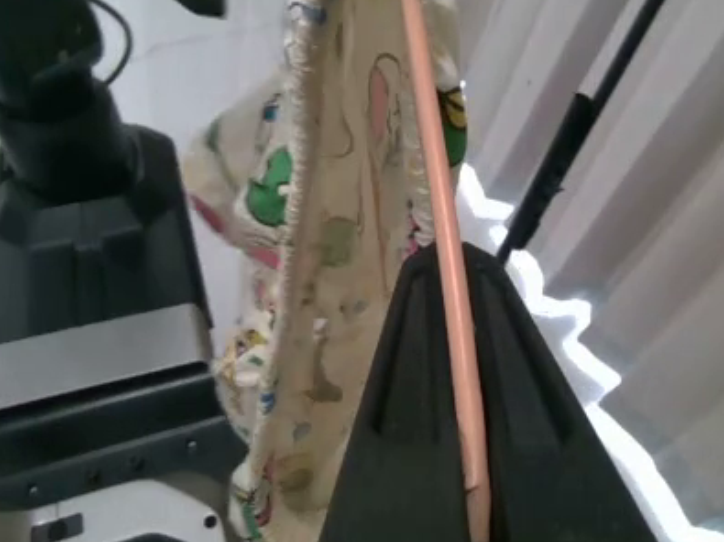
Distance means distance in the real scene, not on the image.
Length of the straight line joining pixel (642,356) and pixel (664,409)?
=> 0.4 feet
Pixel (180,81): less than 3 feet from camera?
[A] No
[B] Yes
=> A
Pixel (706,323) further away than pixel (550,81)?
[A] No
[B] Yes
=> A
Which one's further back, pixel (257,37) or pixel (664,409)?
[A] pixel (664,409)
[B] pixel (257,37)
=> B
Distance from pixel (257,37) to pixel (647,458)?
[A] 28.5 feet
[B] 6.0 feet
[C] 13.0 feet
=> B
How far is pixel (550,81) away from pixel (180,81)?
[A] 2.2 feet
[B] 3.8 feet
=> B
